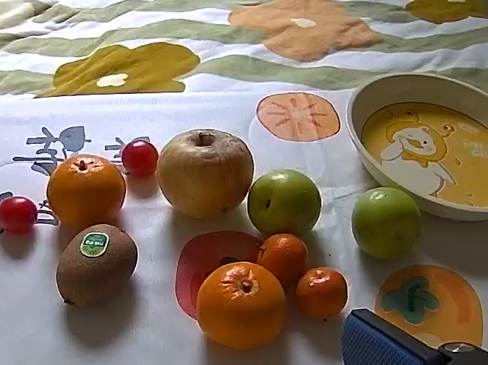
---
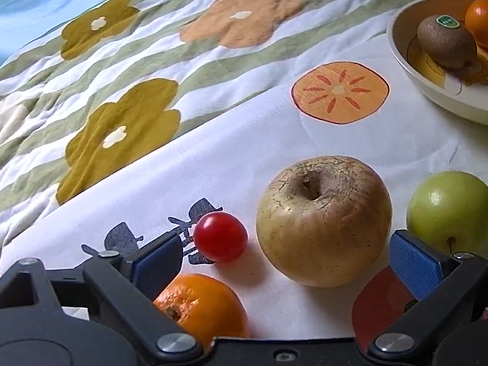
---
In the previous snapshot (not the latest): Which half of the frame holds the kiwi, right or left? left
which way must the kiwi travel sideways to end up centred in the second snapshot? left
